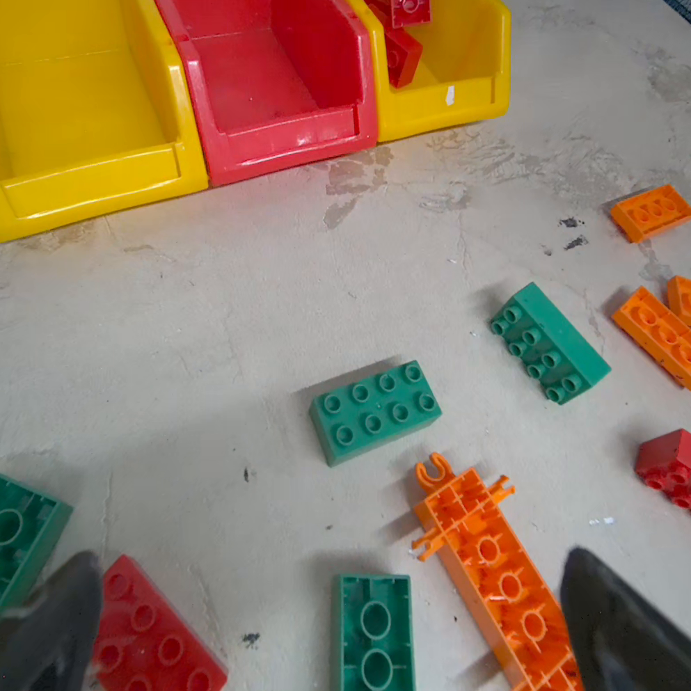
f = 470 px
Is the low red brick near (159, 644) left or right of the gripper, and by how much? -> Left by 66 mm
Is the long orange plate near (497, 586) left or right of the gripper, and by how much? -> Right by 78 mm
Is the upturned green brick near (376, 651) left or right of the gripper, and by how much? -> Right by 20 mm
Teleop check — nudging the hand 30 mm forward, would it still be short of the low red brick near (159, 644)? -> Yes
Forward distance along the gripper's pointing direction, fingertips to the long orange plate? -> 72 mm
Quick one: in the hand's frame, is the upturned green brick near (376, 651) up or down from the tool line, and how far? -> Down by 119 mm
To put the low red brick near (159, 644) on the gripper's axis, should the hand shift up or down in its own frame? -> Down
